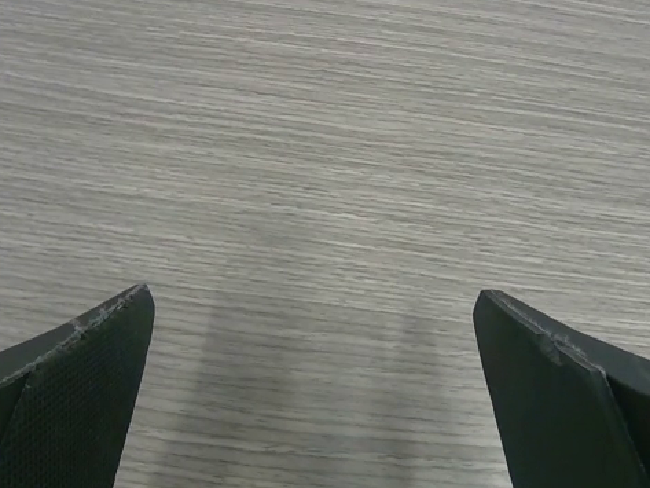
point (564, 57) range from camera ... 0.256 m.
point (131, 345) camera depth ... 0.134 m.
range to point (102, 286) ... 0.197 m.
distance camera to point (474, 230) ... 0.216 m.
point (429, 140) depth estimate ... 0.232 m.
